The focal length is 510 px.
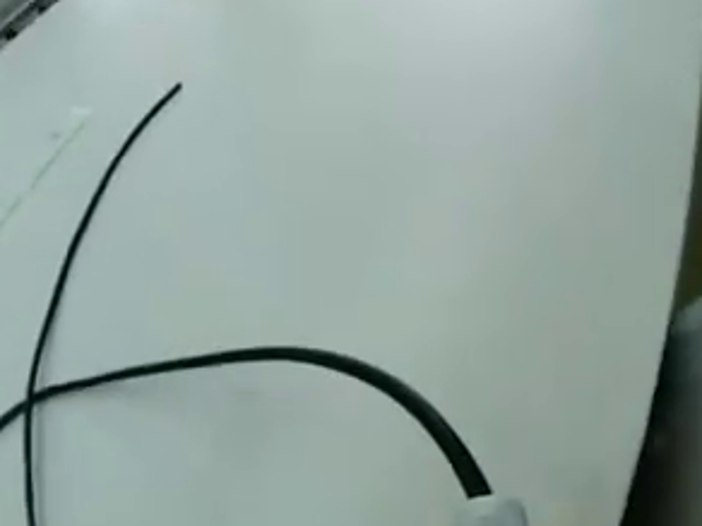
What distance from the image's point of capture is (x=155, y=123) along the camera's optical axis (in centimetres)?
44.3

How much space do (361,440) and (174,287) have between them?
165 millimetres

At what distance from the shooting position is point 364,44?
0.450 m

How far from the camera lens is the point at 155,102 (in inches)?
18.41

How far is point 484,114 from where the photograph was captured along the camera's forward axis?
364 mm

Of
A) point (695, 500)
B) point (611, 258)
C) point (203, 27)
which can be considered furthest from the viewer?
point (203, 27)

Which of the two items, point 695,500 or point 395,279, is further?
point 395,279

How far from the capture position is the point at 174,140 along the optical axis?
41.9 centimetres

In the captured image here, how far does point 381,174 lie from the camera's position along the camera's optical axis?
1.130ft

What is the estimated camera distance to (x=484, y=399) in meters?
0.242

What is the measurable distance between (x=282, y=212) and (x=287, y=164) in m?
0.046

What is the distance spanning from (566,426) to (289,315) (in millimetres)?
164

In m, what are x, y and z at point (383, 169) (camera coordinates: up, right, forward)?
(0.064, 0.021, 0.346)

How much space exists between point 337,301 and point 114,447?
0.165 meters

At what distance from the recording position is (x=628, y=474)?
0.202 m

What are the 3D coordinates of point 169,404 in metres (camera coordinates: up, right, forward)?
(-0.077, -0.110, 0.277)

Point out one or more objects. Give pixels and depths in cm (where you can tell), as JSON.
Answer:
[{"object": "white table", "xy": [393, 92], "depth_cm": 39.6}, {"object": "long black cable", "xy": [73, 248]}]

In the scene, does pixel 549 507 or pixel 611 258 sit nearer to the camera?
pixel 549 507
